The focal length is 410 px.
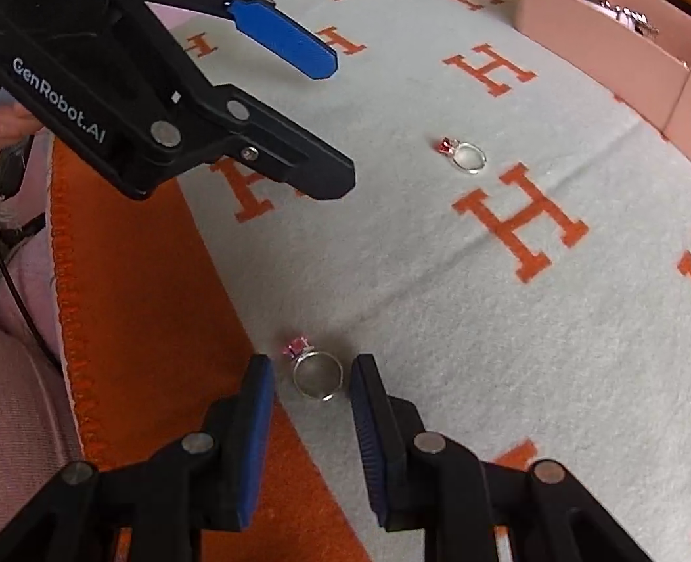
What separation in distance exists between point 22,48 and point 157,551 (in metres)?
0.107

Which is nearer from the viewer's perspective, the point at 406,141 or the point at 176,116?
the point at 176,116

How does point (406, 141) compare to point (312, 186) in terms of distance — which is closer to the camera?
point (312, 186)

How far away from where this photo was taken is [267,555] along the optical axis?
0.104 meters

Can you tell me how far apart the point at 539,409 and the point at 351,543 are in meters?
0.074

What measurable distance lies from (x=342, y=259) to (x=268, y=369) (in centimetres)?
5.6

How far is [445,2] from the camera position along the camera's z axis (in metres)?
0.256

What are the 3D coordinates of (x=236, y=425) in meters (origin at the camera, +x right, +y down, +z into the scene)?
(-0.025, 0.034, 0.086)

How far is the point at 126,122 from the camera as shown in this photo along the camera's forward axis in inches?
2.87

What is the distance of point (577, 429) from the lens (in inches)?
4.45

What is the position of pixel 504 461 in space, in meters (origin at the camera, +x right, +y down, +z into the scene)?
(0.051, 0.057, 0.112)

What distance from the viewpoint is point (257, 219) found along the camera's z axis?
0.167 metres

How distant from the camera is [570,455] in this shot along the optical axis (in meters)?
0.109

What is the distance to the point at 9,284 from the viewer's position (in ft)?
0.657

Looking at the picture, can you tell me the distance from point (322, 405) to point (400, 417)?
0.039 meters

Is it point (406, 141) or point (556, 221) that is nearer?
point (556, 221)

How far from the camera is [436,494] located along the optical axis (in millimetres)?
68

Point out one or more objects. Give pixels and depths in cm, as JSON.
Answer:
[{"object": "pink stone", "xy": [312, 368], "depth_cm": 13.3}, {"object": "pink tray", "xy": [631, 71], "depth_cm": 16.9}]
